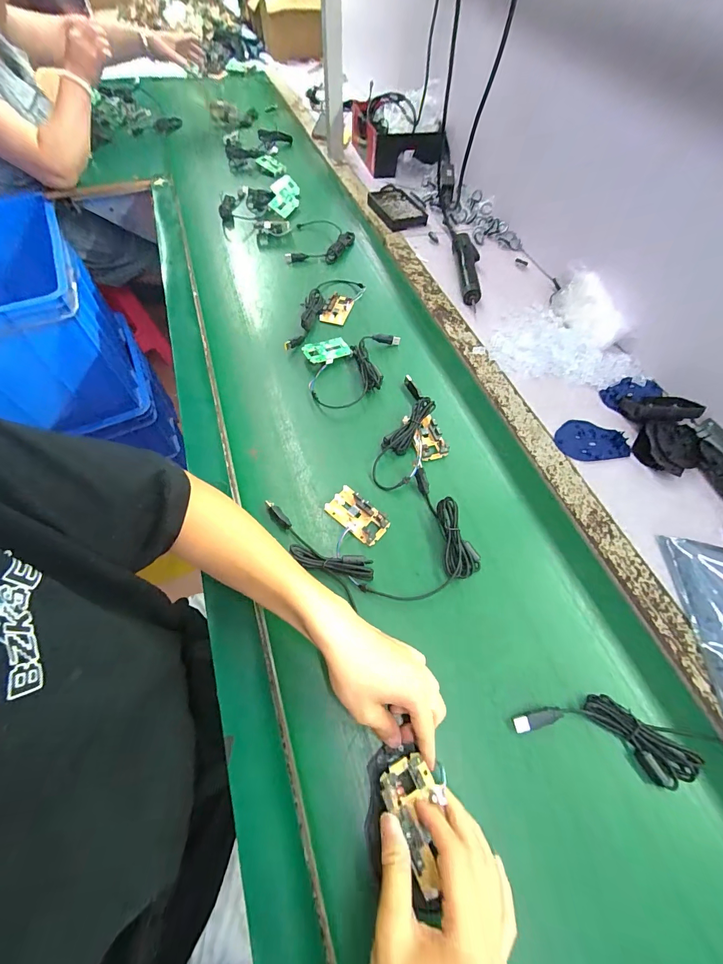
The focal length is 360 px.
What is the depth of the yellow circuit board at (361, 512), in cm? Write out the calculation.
Opposite edges: (333, 496), (383, 536)
Physical size ≈ 8.1 cm
Apparent size = √((383 − 333)² + (536 − 496)²) = 64 px
Depth = focal length × physical size ÷ apparent size = 360 × 8.1 ÷ 64 = 45.6 cm
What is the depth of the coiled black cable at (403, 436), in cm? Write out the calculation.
Opposite edges: (418, 393), (384, 492)
Physical size ≈ 15.0 cm
Apparent size = √((418 − 384)² + (492 − 393)²) = 105 px
Depth = focal length × physical size ÷ apparent size = 360 × 15.0 ÷ 105 = 51.4 cm
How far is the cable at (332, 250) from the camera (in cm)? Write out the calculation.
Opposite edges: (285, 260), (354, 234)
Physical size ≈ 16.1 cm
Apparent size = √((354 − 285)² + (260 − 234)²) = 74 px
Depth = focal length × physical size ÷ apparent size = 360 × 16.1 ÷ 74 = 78.3 cm
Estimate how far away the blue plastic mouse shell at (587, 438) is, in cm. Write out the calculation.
Opposite edges: (554, 433), (629, 456)
Physical size ≈ 11.8 cm
Apparent size = √((629 − 554)² + (456 − 433)²) = 78 px
Depth = focal length × physical size ÷ apparent size = 360 × 11.8 ÷ 78 = 54.5 cm
